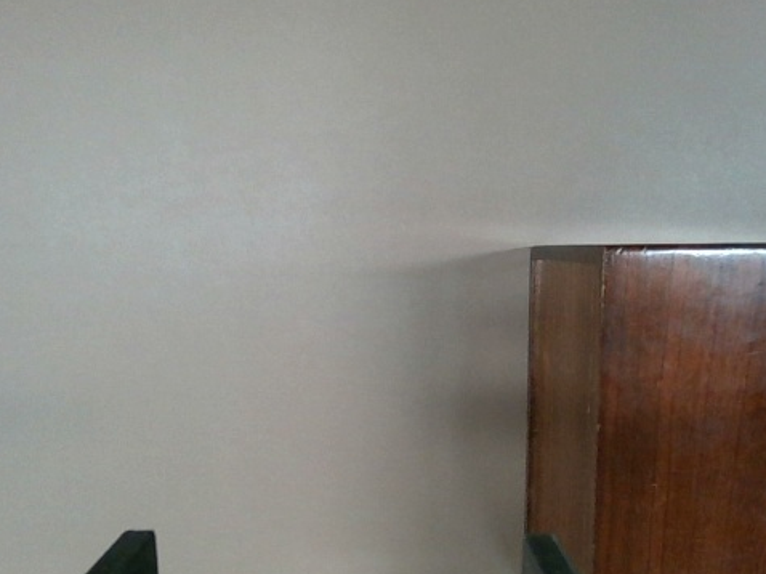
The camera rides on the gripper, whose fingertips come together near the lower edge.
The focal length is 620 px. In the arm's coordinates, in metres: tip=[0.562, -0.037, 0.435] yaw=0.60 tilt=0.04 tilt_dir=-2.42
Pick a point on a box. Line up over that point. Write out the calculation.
Box: pixel (728, 452)
Going straight down, the gripper lands at: (384, 354)
Error right in the picture ≈ 0.222 m
Error up in the picture ≈ -0.040 m
Picture right, in the arm's axes = (cos(yaw), sin(yaw)) = (cos(0.60), sin(0.60)) = (0.825, 0.565)
Picture up, in the arm's axes = (-sin(yaw), cos(yaw)) = (-0.565, 0.825)
Move = error right × picture right + error up × picture up = 0.222 × (0.825, 0.565) + (-0.040) × (-0.565, 0.825) = (0.206, 0.092) m
Target = tip + move = (0.562, -0.037) + (0.206, 0.092) = (0.768, 0.055) m
Length of the move = √(0.206² + 0.092²) = 0.226 m
Already lined up (within 0.02 m)? 0.226 ≥ 0.02, so no
